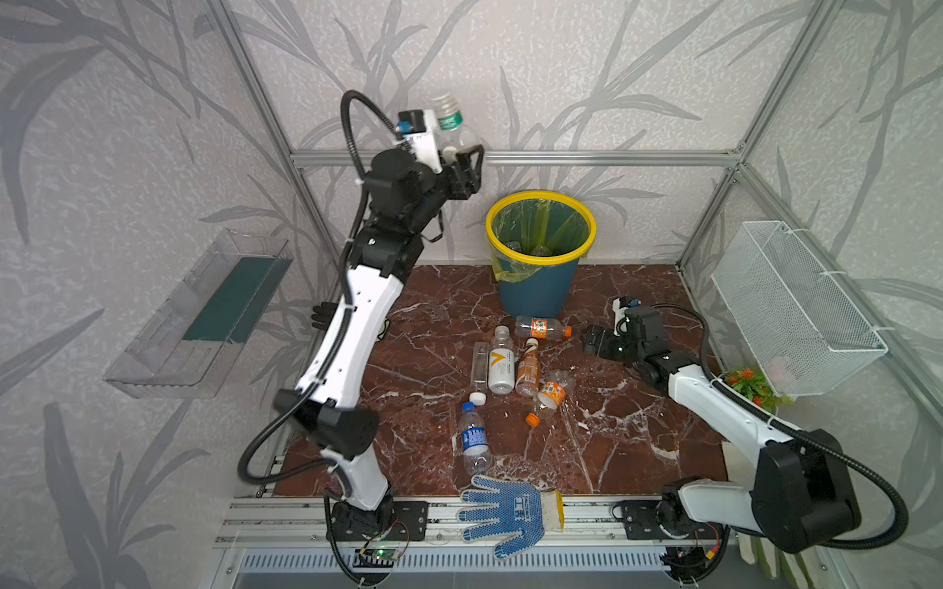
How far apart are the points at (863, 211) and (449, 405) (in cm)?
94.8
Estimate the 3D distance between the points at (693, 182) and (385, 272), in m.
0.976
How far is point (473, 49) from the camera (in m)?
0.798
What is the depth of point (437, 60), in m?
0.817
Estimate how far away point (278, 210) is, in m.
0.962
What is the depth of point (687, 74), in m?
0.846
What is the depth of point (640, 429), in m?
0.881
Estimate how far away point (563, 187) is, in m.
1.077
